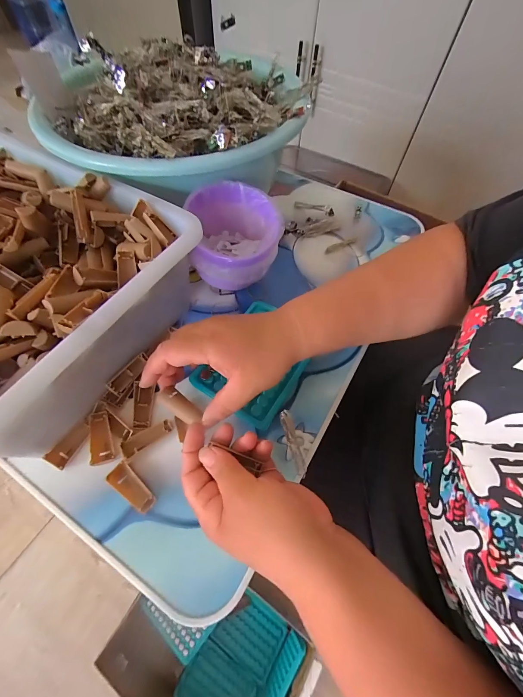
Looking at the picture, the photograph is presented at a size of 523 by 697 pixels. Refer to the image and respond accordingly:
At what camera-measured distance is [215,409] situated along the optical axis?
0.25 meters

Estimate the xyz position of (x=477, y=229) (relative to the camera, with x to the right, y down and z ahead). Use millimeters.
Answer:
(197, -108, 267)

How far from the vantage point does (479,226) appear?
10.53 inches

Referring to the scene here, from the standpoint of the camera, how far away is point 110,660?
1.656ft

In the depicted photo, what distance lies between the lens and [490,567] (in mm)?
155

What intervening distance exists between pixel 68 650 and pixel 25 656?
76 millimetres

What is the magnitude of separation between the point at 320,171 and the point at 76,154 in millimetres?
1080

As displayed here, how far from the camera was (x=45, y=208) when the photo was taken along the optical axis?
0.33 meters

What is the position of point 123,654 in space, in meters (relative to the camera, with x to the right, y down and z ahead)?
(-0.242, 0.538, 0.516)

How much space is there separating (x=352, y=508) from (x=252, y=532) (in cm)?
18.3

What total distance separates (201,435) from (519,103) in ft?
4.18

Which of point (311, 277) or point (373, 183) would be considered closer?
point (311, 277)

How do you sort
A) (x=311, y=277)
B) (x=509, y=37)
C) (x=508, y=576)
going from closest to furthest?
(x=508, y=576), (x=311, y=277), (x=509, y=37)

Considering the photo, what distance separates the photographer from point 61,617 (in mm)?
673

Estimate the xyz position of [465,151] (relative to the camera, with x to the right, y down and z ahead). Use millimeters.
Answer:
(694, -672, 1002)

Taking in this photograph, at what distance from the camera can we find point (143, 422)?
0.30 metres

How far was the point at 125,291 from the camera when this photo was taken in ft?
0.81

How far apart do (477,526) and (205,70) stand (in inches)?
22.06

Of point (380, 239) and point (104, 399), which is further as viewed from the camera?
point (380, 239)

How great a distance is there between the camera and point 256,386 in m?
0.25

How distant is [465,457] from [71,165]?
1.546ft

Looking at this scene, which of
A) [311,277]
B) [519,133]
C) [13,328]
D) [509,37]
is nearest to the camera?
[13,328]

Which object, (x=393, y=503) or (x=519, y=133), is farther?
(x=519, y=133)
